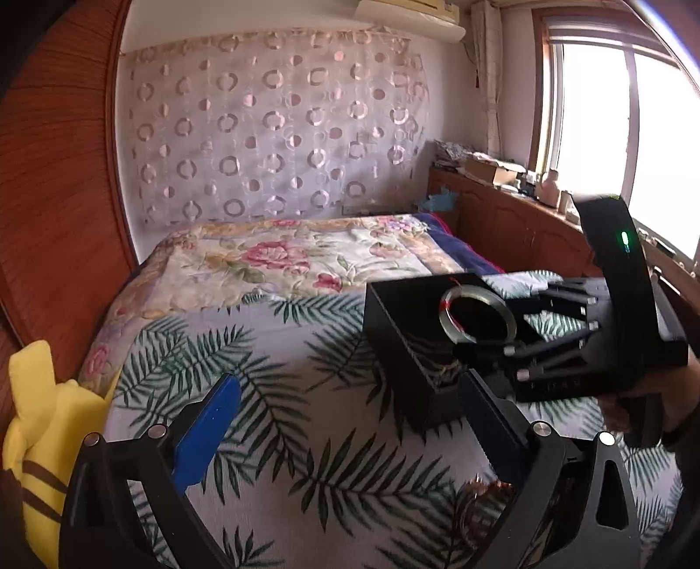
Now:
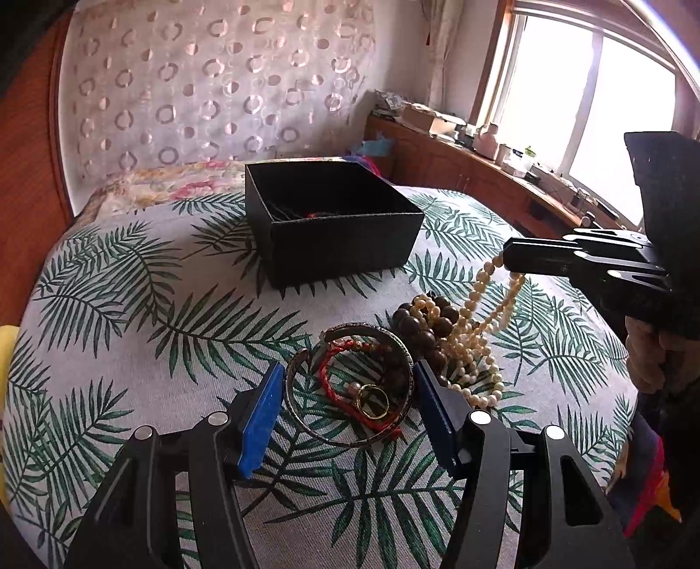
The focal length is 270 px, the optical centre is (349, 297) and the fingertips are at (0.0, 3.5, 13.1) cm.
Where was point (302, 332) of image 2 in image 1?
[447, 479]
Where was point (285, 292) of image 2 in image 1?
[426, 436]
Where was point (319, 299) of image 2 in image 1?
[457, 441]
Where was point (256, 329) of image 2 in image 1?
[405, 480]
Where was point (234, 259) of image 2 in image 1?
[366, 395]
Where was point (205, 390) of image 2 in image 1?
[364, 542]
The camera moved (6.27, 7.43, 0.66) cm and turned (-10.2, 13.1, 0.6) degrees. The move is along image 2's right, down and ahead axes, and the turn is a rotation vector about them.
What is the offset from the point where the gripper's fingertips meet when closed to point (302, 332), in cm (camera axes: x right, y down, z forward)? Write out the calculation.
Same point in image 1: (447, 479)
Lens distortion: too large to triangulate
Depth ≈ 17.4 cm
Right of the camera = (x − centre x) × depth ÷ focal length = (302 − 349) × 17.4 ÷ 270 = -3.0 cm
Down from the camera = (y − centre y) × depth ÷ focal length = (332 − 297) × 17.4 ÷ 270 = 2.3 cm
Offset = (right, down, depth) − fingertips = (-3.0, 2.3, 17.4) − (0.0, 3.5, 13.1) = (-3.0, -1.2, 4.3) cm
Would closing now pinch that exact spot? no
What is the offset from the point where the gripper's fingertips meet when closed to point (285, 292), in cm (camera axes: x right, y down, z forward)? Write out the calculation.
Same point in image 1: (426, 436)
Lens distortion: too large to triangulate
Depth ≈ 19.6 cm
Right of the camera = (x − centre x) × depth ÷ focal length = (285 − 349) × 19.6 ÷ 270 = -4.6 cm
Down from the camera = (y − centre y) × depth ÷ focal length = (292 − 297) × 19.6 ÷ 270 = -0.4 cm
Offset = (right, down, depth) − fingertips = (-4.6, -0.4, 19.6) − (0.0, 3.5, 13.1) = (-4.6, -3.9, 6.5) cm
Would closing now pinch that exact spot? no
